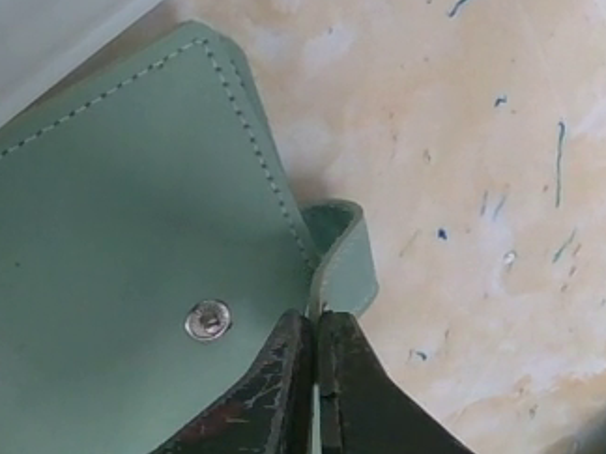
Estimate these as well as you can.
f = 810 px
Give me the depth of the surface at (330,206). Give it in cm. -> That's 17.5 centimeters.
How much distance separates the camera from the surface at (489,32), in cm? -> 18.6 centimeters.
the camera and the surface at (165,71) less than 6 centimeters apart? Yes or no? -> No
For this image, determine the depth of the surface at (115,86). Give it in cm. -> About 13.7 centimeters.
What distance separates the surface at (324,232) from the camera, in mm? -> Maybe 174 millimeters.
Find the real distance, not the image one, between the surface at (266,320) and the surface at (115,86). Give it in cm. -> They're about 5.6 centimeters apart.
